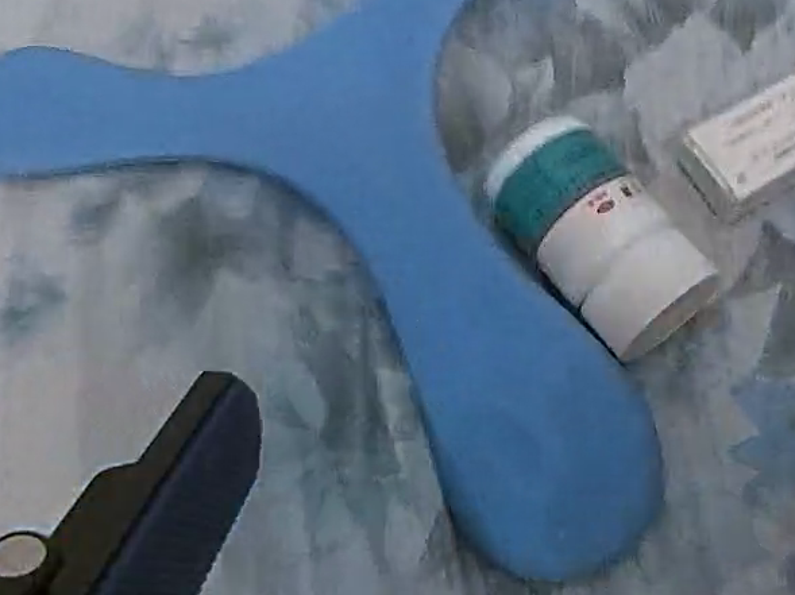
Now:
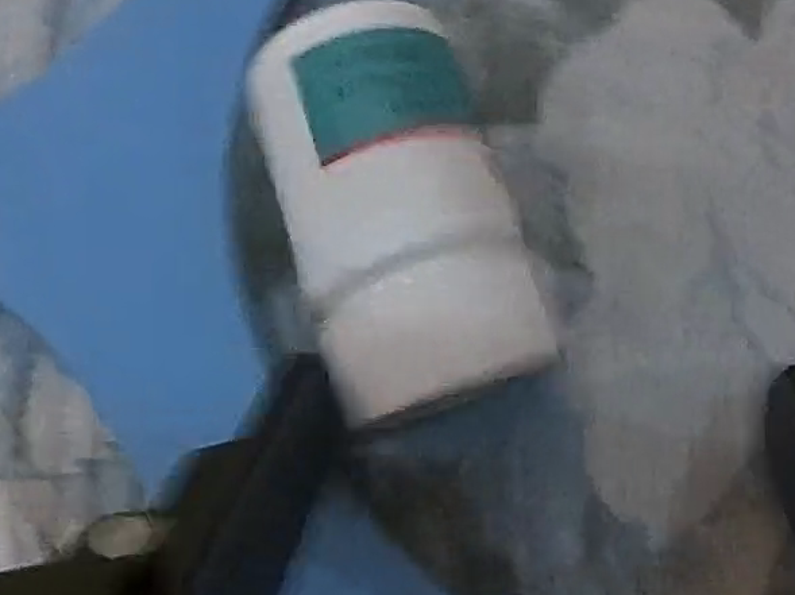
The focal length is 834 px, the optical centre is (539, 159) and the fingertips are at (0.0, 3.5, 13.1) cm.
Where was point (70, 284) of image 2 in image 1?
[333, 163]
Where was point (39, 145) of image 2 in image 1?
[307, 87]
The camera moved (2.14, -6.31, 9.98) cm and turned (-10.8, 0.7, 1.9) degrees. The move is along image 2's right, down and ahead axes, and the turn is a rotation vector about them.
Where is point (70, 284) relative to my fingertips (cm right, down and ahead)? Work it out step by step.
Match in image 1: (333, 163)
Lens distortion: significant, but it mostly cancels in the depth
Without the rotation = (333, 163) rotated by (10.8, -0.7, -1.9) degrees = (316, 11)
Parallax in y = 11 - 284 = -273 px
Pixels from centre = 11 - 159 = -148 px
Depth = (focal length * move down - pixels from centre * move ahead) / parallax = (834 * (-6.31) - (-148) * 9.98) / (-273) = (-5262.54 - (-1477.04)) / (-273) = -3785.5 / (-273) = 13.9 cm
Right of the camera: about -8.9 cm
Down from the camera: about 2.4 cm
Offset = (right, down, depth) - fingertips = (-8.9, 2.4, 13.9) - (0.0, 3.5, 13.1) = (-8.9, -1.1, 0.8) cm
Between the fingers? no
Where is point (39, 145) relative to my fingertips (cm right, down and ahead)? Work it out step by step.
Match in image 1: (307, 87)
Lens distortion: too large to triangulate
Estimated depth: about 14.1 cm
Right of the camera: about -9.7 cm
Down from the camera: about -0.3 cm
Offset = (right, down, depth) - fingertips = (-9.7, -0.3, 14.1) - (0.0, 3.5, 13.1) = (-9.7, -3.8, 1.0) cm
Between the fingers? no
